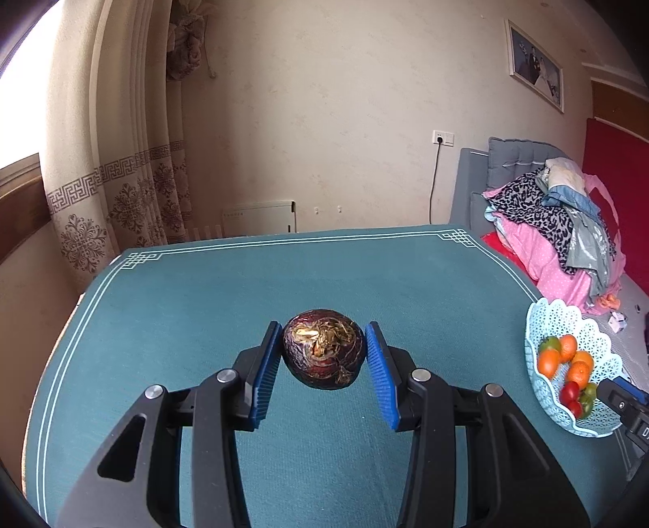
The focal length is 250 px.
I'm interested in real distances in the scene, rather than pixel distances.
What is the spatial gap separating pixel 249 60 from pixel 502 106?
1.764m

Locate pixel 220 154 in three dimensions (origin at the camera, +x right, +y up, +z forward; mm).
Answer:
(-534, 592, 1146)

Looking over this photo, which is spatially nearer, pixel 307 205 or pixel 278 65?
pixel 278 65

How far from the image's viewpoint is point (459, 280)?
359mm

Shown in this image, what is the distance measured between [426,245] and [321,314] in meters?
0.395

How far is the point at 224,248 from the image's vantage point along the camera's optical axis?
421 mm

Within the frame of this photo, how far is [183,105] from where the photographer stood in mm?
939

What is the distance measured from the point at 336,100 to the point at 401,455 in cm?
141.7

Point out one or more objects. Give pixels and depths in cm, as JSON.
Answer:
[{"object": "teal table", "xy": [202, 308], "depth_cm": 29.1}, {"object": "curtain", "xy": [121, 182], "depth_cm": 47.6}, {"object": "dark purple wrinkled fruit", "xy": [323, 353], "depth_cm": 10.0}]

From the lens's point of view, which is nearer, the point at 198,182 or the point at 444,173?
the point at 198,182

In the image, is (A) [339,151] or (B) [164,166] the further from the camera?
(A) [339,151]

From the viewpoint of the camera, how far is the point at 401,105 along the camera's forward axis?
1.175 meters

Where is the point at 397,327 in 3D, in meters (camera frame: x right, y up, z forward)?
(0.090, -0.072, 0.283)

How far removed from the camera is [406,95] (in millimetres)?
1143

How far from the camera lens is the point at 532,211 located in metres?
1.010

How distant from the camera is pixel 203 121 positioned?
102.2cm

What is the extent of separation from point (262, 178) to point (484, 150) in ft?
5.183

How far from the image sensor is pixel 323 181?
1.347m
